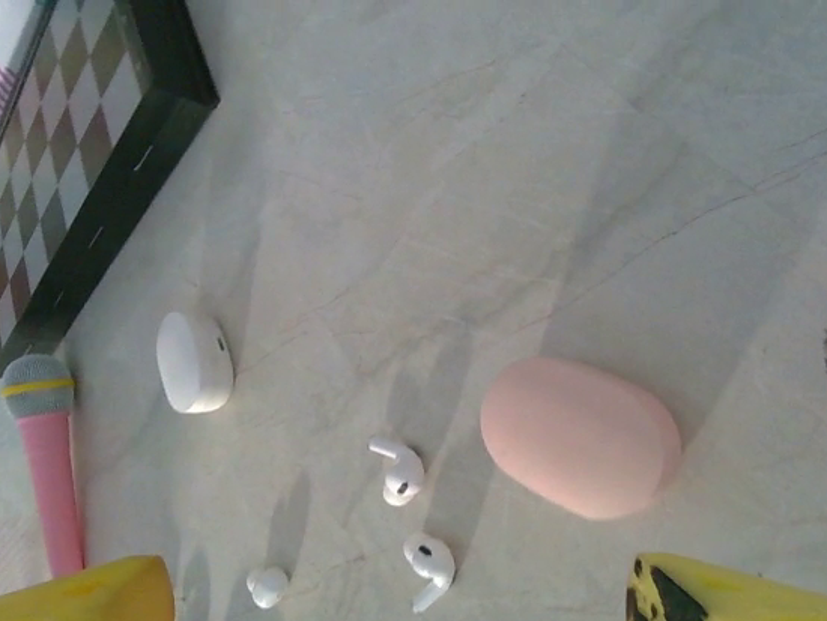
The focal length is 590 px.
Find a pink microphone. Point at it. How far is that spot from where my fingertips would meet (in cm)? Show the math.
Where the fingertips would meet: at (397, 585), depth ≈ 9.3 cm
Pink microphone: at (39, 387), depth ≈ 44.6 cm
Forward = object depth - fingertip depth = 44.6 - 9.3 = 35.3 cm
Right of the fingertips ≈ -26.6 cm
Down from the fingertips ≈ -1.7 cm
Total distance = √(forward² + right² + down²) = √(35.3² + (-26.6)² + (-1.7)²) = 44.2 cm
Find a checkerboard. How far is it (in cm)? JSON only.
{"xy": [89, 78], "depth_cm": 37.7}
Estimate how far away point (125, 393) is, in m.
0.424
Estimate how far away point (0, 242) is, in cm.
49.6
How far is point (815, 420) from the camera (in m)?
0.154
